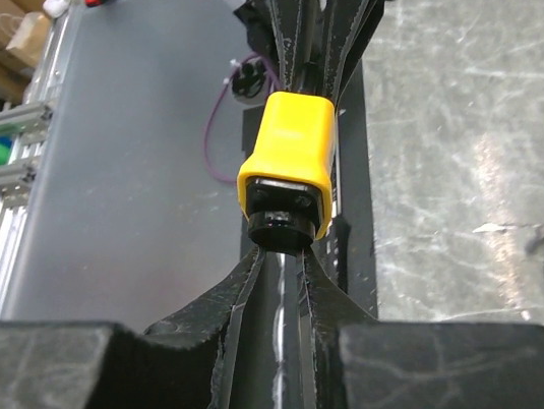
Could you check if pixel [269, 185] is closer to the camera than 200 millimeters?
yep
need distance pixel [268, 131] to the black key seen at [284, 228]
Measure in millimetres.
roughly 30 millimeters
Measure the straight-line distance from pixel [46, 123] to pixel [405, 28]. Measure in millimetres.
roughly 607 millimeters
